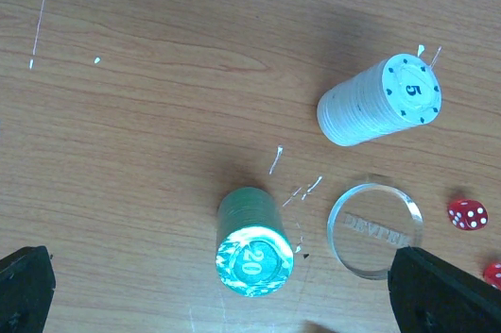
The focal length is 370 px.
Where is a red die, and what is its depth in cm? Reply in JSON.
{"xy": [469, 215], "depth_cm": 23.1}
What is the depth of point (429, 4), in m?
0.245
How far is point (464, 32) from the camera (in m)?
0.247
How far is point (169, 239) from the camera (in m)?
0.231
